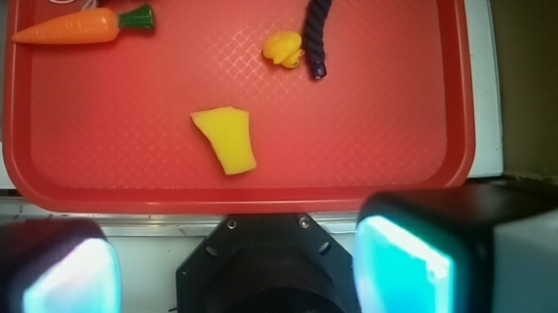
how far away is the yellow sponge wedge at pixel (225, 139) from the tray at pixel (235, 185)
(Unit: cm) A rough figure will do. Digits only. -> 4
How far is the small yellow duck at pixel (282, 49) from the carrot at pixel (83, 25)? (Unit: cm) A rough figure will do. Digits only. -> 17
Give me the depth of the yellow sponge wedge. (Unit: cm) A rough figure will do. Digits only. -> 27
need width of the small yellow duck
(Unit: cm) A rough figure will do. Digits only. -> 3
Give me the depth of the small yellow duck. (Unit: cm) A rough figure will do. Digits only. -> 28
